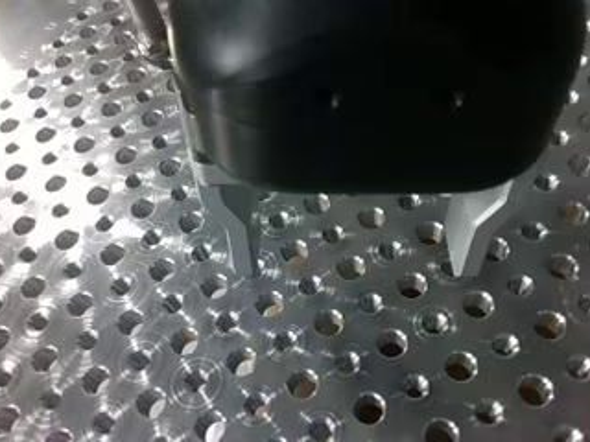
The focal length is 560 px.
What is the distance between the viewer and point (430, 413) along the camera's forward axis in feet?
0.49

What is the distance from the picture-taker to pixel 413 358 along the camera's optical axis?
0.16m

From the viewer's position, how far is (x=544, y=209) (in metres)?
0.18

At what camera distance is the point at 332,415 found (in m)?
0.15

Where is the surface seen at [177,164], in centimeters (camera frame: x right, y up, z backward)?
(-4.5, 2.1, -21.6)

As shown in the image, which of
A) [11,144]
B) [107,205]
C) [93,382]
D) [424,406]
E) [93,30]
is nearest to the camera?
[424,406]

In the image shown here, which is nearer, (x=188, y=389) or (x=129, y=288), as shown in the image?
(x=188, y=389)

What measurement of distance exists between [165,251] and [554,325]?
127mm

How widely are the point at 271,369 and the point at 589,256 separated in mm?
102

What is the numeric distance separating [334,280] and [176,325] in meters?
0.05

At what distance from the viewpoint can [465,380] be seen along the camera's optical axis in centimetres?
15.7

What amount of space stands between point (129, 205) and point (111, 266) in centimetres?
2.5

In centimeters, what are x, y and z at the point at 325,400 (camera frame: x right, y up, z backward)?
(0.9, -5.1, -15.8)

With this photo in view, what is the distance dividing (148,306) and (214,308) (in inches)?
0.89

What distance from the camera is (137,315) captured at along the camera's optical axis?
184 mm

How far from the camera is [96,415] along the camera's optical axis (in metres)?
0.17

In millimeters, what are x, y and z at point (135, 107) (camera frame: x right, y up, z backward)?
(-66, 47, -238)

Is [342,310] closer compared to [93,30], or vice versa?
[342,310]

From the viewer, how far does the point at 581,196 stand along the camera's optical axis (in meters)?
0.18

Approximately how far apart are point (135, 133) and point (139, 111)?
0.039 ft

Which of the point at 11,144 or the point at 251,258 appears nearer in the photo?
the point at 251,258

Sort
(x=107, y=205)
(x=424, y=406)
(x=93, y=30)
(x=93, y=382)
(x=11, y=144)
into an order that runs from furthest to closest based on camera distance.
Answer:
1. (x=93, y=30)
2. (x=11, y=144)
3. (x=107, y=205)
4. (x=93, y=382)
5. (x=424, y=406)

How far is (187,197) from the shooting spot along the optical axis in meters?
0.21
